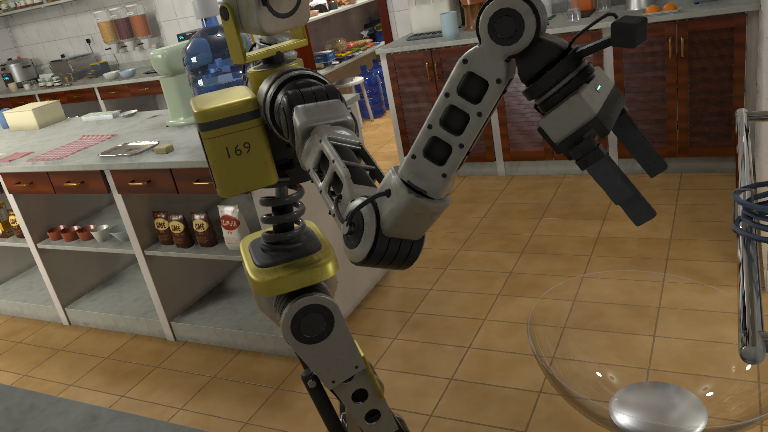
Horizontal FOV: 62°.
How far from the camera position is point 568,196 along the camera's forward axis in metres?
3.586

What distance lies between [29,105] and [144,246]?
1632 mm

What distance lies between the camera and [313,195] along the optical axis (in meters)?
2.581

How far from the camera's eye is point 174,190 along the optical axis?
2.466 m

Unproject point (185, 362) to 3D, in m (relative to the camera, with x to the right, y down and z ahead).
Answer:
(-0.848, 0.626, 2.737)

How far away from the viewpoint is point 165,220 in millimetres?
2710

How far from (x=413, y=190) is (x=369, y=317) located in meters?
2.151

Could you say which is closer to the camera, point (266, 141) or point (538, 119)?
point (266, 141)

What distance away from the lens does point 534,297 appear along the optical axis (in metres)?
2.697

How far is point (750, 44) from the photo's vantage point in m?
3.175

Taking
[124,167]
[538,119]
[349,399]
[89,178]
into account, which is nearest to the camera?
[349,399]

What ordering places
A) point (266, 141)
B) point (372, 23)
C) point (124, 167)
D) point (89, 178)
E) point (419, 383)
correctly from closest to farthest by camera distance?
point (266, 141) → point (419, 383) → point (124, 167) → point (89, 178) → point (372, 23)

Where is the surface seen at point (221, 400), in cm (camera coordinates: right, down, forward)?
(-61.9, 70.3, 244.1)

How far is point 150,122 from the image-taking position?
3.174 meters

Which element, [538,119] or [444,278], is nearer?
[444,278]

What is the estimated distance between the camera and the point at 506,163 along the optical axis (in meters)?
4.028

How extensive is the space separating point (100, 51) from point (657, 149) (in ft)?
16.109

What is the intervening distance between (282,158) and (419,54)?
2919mm

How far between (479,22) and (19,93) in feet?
20.370

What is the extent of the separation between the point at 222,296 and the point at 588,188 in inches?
82.20

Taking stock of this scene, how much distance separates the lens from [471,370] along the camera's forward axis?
7.629ft

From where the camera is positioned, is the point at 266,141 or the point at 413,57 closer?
the point at 266,141

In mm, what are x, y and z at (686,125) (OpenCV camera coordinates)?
(1625, -486, 3443)
